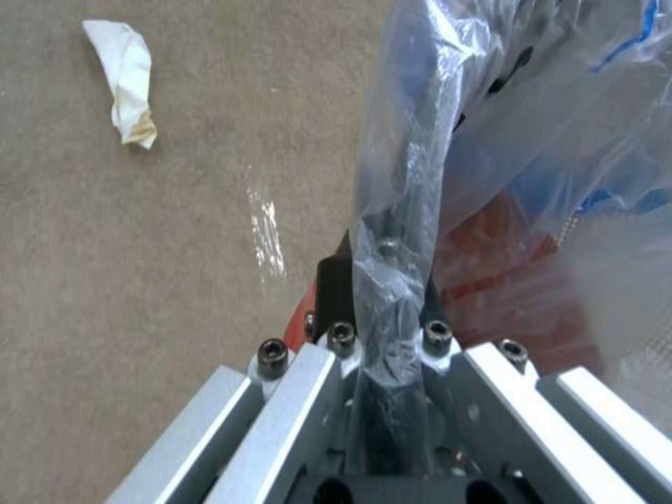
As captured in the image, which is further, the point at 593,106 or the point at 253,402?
the point at 593,106

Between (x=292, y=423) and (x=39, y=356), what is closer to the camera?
(x=292, y=423)

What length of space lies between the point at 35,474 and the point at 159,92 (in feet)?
1.50

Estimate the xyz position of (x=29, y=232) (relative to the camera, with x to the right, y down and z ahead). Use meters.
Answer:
(-0.402, -0.019, 0.440)

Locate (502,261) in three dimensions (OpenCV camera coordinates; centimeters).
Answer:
(9.6, 0.4, 19.9)

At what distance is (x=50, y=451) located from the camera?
36.1 cm

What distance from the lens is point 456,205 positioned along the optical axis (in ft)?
0.58

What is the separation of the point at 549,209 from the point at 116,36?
672 mm

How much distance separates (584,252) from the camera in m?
0.18

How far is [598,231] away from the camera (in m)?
0.17

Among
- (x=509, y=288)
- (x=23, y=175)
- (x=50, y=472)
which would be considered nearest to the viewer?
(x=509, y=288)

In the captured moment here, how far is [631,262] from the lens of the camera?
174 millimetres

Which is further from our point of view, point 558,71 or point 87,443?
point 87,443

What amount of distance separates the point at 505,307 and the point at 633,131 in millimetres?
90

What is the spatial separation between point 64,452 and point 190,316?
167mm

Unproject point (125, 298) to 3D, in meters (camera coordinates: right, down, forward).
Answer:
(-0.279, 0.046, 0.446)

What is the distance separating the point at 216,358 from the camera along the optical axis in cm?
45.4

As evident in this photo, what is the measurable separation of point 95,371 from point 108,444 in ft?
0.22

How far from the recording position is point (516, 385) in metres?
0.07

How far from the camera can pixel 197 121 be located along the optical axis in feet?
1.97

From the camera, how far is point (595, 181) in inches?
6.42

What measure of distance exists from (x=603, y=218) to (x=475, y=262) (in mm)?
64

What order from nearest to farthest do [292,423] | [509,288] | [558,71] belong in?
[292,423] < [558,71] < [509,288]
